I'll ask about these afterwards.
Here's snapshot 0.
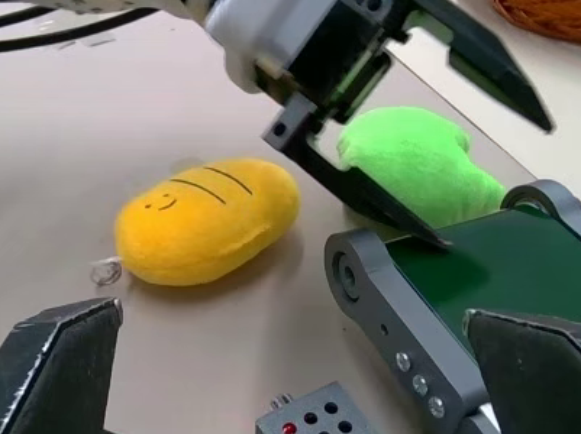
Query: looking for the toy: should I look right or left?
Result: Left.
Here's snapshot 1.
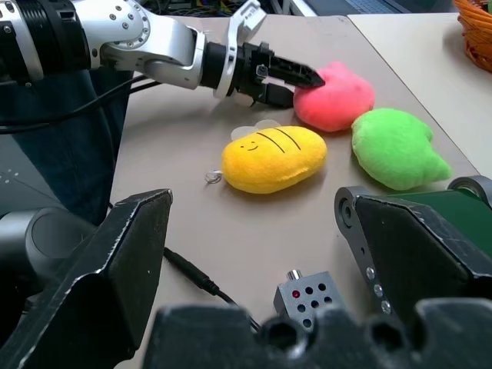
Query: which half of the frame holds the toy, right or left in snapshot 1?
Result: Right.
